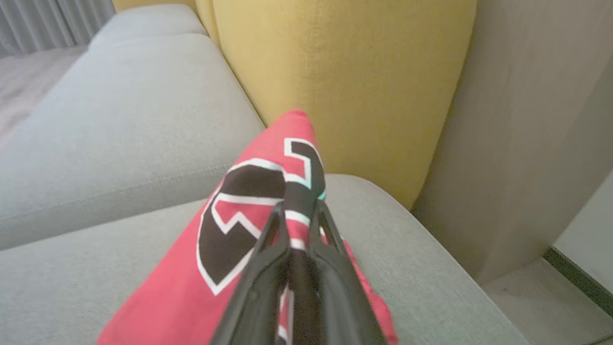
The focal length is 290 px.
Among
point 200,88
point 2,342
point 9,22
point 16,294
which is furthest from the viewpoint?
point 9,22

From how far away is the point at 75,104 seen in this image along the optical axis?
652 mm

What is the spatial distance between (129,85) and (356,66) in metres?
0.62

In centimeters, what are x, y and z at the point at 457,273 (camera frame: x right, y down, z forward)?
(16.4, 10.9, 30.7)

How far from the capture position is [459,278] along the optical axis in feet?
0.98

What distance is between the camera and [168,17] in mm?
1706

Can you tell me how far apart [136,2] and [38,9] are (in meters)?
1.37

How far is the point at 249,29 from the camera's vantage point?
0.65m

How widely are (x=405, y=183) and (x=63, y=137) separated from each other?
69.3cm

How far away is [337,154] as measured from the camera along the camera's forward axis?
499 millimetres

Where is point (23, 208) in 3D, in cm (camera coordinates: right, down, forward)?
(-44.0, 5.6, 41.0)

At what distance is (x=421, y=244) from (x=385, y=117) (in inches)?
9.18

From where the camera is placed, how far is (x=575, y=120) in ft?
1.32

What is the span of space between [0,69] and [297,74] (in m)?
3.33

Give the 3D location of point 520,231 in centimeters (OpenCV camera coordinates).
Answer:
(43.4, 12.0, 57.5)

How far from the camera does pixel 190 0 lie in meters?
2.23

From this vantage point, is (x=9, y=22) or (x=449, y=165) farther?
(x=9, y=22)

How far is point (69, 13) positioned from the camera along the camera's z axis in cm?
269.6

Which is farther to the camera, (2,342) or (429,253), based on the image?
(429,253)

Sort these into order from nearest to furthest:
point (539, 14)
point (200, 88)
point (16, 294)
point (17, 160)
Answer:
point (16, 294), point (539, 14), point (17, 160), point (200, 88)

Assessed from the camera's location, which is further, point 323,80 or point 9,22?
point 9,22

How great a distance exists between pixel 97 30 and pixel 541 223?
12.568 feet

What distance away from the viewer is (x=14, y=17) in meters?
2.54
